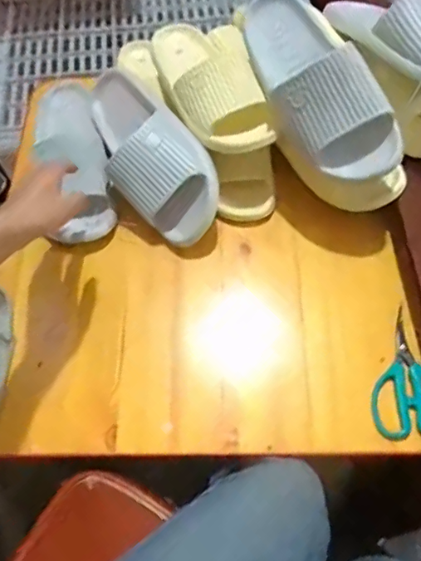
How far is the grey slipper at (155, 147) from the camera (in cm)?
69.3
